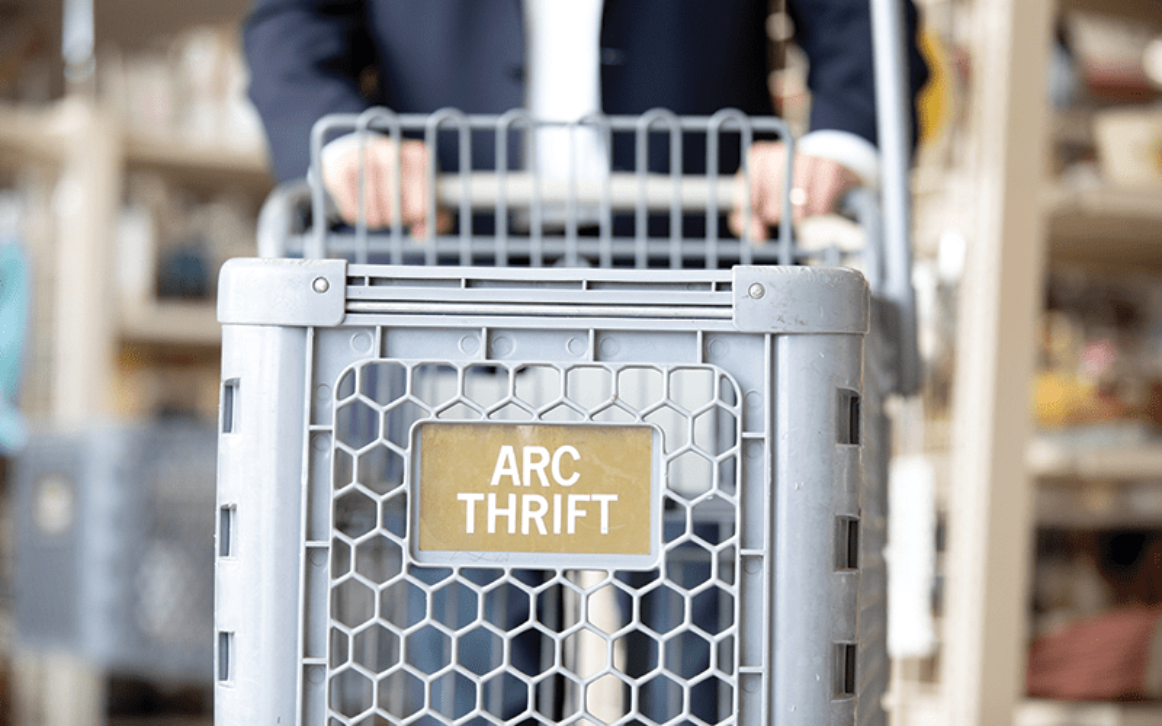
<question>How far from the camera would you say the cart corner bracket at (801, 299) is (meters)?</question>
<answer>1.19</answer>
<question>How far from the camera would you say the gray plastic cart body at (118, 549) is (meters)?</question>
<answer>2.62</answer>
